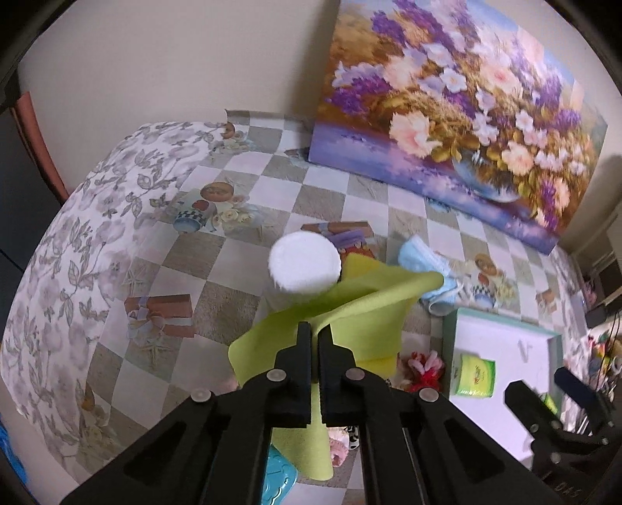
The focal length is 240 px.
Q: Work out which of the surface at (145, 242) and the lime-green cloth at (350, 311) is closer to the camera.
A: the lime-green cloth at (350, 311)
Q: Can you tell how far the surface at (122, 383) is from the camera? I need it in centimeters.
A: around 17.6 cm
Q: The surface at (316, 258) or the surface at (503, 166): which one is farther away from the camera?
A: the surface at (503, 166)
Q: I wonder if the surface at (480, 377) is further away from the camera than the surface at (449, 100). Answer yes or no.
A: no
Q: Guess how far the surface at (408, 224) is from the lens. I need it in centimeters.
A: around 32.3 cm
